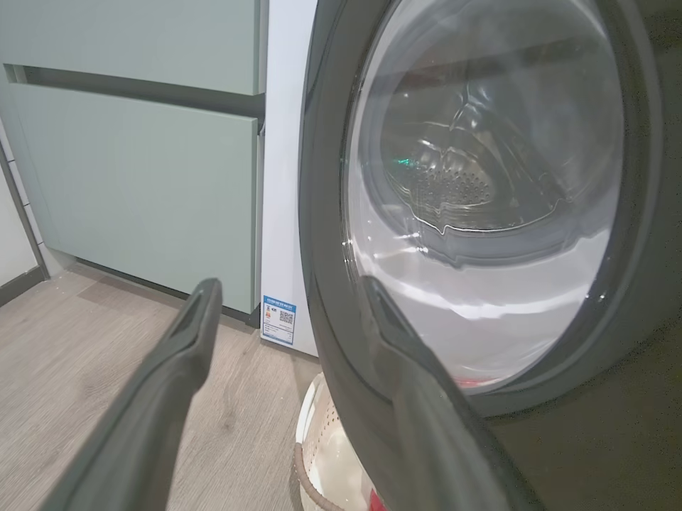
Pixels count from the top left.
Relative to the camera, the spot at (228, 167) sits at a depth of 20.8 inches.
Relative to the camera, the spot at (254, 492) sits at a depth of 20.4 inches.
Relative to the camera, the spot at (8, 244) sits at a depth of 28.0 inches.
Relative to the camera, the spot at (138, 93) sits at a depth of 20.3 inches.
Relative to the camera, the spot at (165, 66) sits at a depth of 18.2 inches.
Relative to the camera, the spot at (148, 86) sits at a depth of 20.0 inches.
